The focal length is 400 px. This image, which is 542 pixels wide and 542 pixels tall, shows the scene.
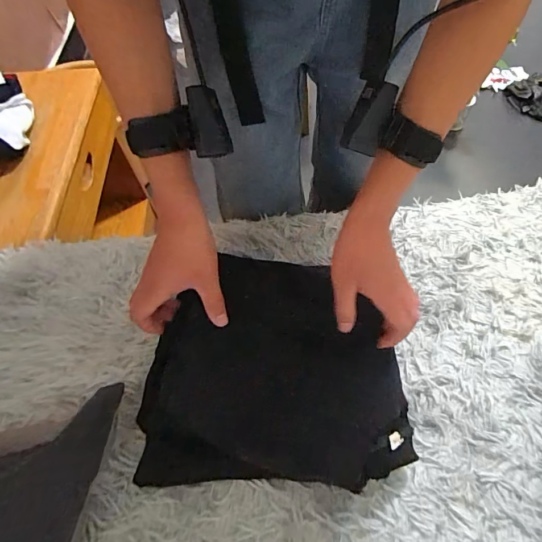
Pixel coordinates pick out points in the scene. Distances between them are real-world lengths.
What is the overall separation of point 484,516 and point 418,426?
10.2 cm

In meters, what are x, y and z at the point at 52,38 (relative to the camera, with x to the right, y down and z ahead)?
(-0.723, -0.787, 1.372)

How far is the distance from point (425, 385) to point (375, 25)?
0.434 m

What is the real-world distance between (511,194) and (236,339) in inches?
19.90

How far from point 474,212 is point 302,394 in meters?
0.396

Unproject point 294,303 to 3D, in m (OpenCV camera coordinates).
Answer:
(0.032, 0.037, 0.495)

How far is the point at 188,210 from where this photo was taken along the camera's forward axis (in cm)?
41.2

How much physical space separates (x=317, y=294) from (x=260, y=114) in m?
0.240

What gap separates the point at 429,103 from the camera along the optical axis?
32.7cm

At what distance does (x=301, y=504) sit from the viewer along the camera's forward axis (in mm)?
455

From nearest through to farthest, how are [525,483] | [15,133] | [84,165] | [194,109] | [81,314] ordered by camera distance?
[194,109] < [525,483] < [81,314] < [15,133] < [84,165]

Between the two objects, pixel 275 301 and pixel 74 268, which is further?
pixel 74 268

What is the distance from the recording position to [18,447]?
49.9 cm

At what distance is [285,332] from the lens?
0.489 metres

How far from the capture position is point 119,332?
56.2 centimetres

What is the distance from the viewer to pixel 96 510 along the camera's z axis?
47.5cm

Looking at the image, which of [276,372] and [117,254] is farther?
[117,254]

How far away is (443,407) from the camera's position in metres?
0.481

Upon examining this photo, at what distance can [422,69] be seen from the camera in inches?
12.78

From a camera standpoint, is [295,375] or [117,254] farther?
[117,254]

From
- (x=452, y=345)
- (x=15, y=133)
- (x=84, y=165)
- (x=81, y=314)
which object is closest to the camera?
(x=452, y=345)

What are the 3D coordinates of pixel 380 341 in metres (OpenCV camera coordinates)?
(0.122, 0.075, 0.436)

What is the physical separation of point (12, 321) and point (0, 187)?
0.807ft
